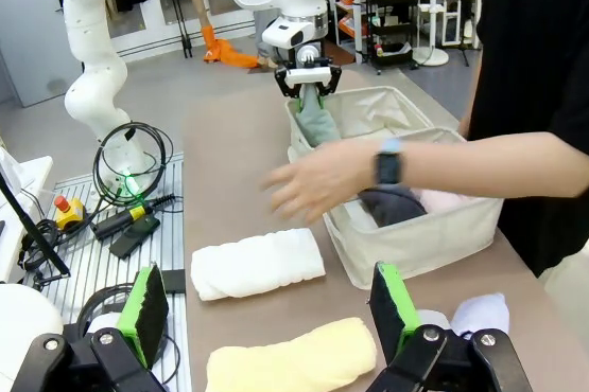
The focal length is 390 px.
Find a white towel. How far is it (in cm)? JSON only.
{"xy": [256, 265], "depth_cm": 60.4}
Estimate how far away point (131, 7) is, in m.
4.004
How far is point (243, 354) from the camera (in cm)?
47.3
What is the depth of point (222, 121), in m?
1.125
